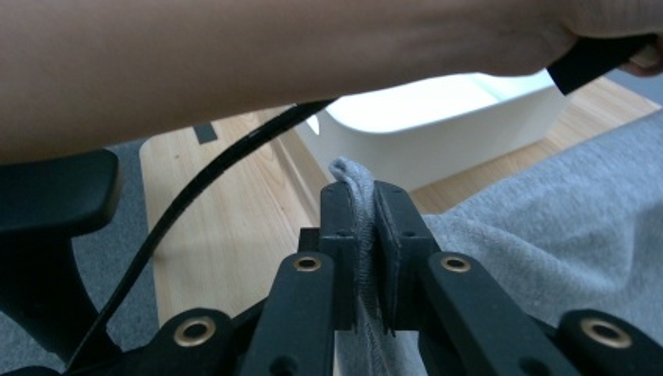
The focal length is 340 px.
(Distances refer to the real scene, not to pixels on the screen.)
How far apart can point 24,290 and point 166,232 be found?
0.446ft

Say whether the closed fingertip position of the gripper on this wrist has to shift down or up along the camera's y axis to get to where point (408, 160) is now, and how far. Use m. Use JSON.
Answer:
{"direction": "up", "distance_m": 0.029}

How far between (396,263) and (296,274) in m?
0.02

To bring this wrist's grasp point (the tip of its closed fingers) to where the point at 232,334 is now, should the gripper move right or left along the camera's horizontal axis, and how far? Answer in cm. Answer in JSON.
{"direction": "left", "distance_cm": 2.6}

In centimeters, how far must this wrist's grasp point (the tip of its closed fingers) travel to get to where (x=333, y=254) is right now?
3.7

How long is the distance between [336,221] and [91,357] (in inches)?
16.11

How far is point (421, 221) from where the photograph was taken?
8.3 centimetres

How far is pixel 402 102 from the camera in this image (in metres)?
0.43

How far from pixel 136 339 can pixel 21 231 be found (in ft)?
2.43

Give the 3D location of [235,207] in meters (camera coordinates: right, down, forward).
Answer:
(-0.089, 0.019, 0.318)

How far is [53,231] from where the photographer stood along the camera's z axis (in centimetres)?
23.2

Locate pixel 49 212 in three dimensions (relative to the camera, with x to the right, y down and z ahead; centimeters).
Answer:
(-19.7, 1.7, 23.6)

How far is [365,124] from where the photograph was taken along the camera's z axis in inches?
15.78

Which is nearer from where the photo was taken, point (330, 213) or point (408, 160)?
point (330, 213)

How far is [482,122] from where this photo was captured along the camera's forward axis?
0.29 m

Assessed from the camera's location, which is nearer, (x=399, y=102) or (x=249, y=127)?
(x=249, y=127)

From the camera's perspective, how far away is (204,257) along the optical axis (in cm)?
28.2

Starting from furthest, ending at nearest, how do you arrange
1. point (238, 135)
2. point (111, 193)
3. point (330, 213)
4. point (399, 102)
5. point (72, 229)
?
point (399, 102) → point (238, 135) → point (111, 193) → point (72, 229) → point (330, 213)

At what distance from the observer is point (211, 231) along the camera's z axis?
300 millimetres

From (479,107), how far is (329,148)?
0.12 m

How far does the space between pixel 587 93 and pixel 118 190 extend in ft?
1.81

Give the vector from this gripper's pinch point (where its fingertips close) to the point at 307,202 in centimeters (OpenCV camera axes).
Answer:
(-3.1, 0.8, 20.9)

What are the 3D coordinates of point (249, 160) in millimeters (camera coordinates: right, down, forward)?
(-86, -29, 360)

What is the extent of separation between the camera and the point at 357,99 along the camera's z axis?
439mm

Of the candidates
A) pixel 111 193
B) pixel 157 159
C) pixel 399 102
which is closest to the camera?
pixel 111 193

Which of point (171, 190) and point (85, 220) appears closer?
point (85, 220)

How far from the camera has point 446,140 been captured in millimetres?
282
